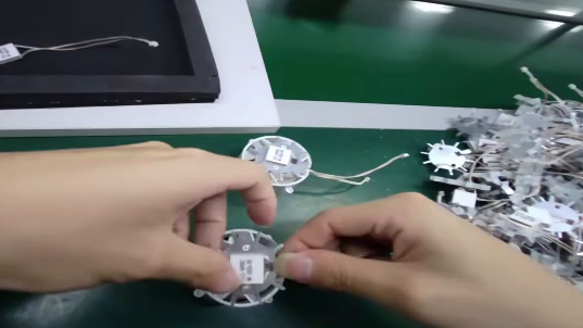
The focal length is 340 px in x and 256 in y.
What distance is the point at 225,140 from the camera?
10.96 inches

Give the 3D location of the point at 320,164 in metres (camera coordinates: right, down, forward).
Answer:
(0.024, 0.000, 0.289)

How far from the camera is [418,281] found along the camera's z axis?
14.6 centimetres

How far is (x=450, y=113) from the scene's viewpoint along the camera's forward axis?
1.210 feet

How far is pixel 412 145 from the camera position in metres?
0.333

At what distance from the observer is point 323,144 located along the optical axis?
0.997 ft

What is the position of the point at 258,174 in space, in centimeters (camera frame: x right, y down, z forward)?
(-1.5, 0.6, 15.5)

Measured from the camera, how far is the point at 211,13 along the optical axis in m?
0.302

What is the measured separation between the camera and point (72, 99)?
21.0cm

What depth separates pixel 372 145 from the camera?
0.318m

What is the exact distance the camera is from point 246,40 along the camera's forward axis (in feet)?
0.994

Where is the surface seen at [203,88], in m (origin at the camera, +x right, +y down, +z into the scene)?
(-0.065, -0.073, 0.237)
